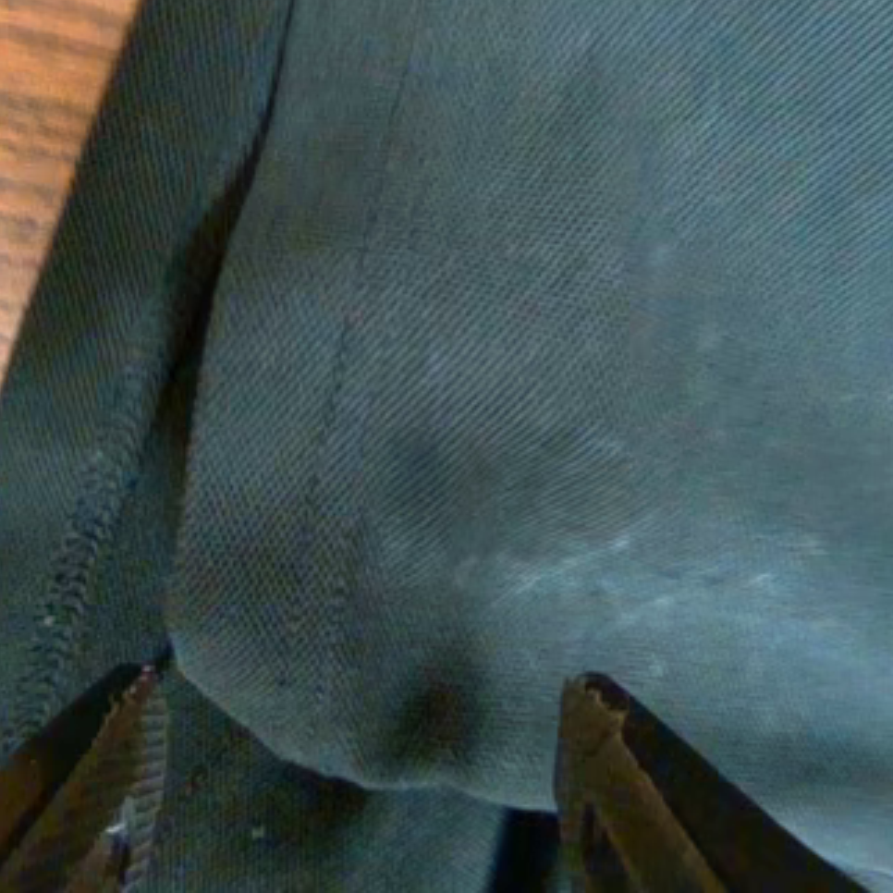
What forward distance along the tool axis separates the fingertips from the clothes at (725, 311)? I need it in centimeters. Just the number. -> 4.3
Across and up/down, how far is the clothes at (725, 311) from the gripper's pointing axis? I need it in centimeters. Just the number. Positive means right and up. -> 4.9, 2.9
